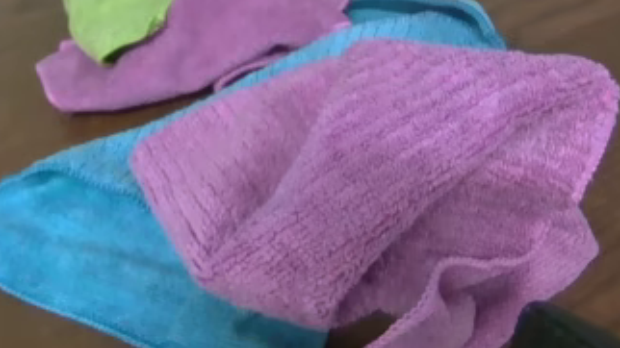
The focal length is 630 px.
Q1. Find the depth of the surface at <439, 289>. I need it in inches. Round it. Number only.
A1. 8

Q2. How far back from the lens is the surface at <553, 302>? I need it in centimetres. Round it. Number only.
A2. 27

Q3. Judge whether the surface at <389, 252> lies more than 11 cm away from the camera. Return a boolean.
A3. True

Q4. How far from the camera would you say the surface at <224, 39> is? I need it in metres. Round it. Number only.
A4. 0.36

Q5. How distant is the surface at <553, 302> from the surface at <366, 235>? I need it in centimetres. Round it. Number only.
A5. 10

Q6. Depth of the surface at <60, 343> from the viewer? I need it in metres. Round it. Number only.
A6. 0.26

